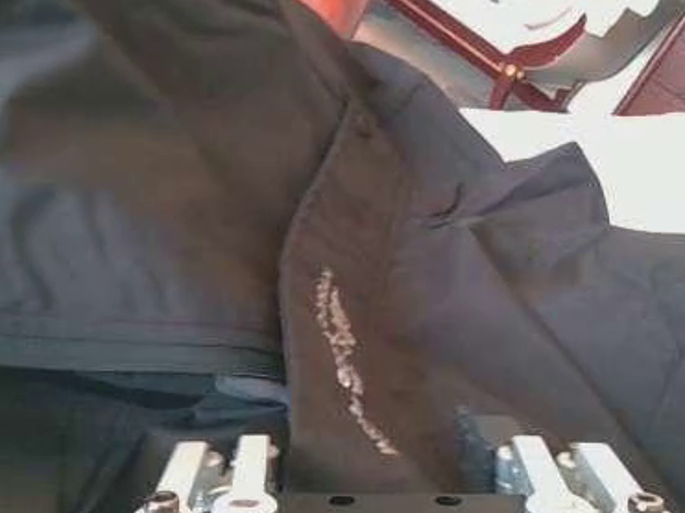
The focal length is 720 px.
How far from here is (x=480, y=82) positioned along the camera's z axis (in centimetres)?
357.6

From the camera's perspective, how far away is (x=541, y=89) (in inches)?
141.69

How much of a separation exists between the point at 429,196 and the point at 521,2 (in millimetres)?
2913

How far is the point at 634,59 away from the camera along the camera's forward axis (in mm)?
3284

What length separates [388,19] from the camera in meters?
3.72

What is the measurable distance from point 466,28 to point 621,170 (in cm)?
254.6

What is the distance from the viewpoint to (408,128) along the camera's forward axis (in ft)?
1.40

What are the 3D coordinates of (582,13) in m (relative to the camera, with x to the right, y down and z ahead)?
(0.940, -0.952, 2.830)

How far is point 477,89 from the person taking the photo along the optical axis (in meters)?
3.44

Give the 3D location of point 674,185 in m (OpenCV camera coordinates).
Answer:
(0.398, -0.085, 0.864)

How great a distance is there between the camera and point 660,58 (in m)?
2.95

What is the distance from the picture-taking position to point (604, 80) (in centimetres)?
348.1

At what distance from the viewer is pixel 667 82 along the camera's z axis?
2.94m

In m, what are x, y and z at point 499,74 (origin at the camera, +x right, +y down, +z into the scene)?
(0.677, -0.785, 3.124)
